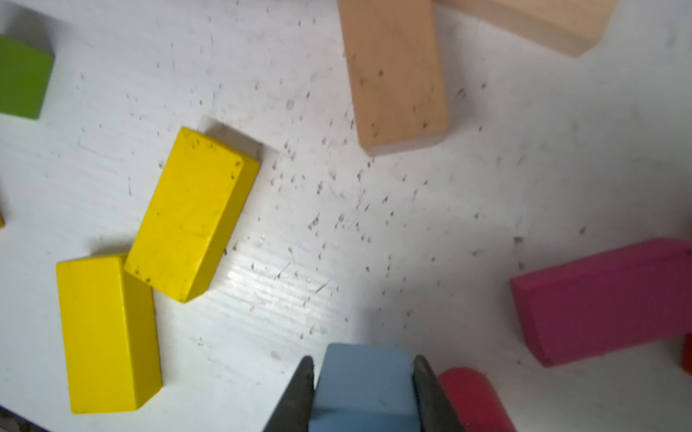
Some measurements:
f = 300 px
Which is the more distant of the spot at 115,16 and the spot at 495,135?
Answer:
The spot at 115,16.
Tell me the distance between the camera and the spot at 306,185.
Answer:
Estimated at 13.0 centimeters.
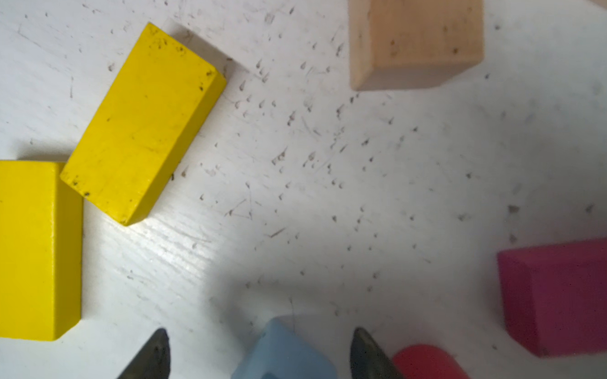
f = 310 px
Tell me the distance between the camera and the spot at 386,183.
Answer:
Estimated at 11.8 centimeters.
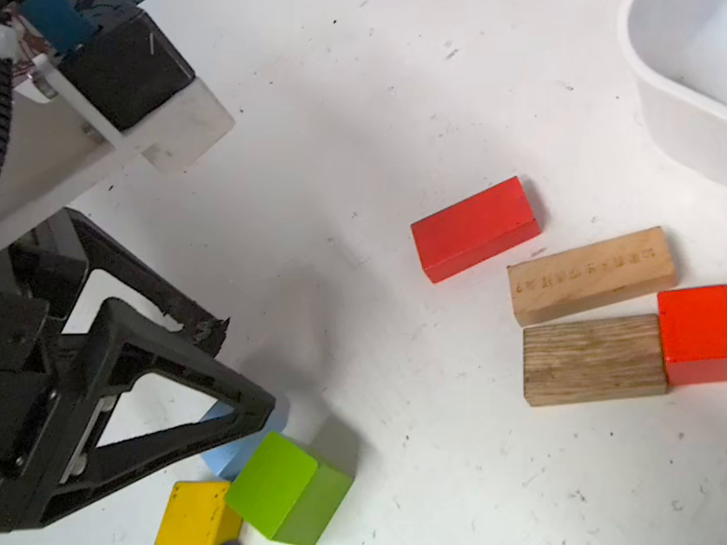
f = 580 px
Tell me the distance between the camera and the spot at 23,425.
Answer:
Estimated at 21.7 centimeters.
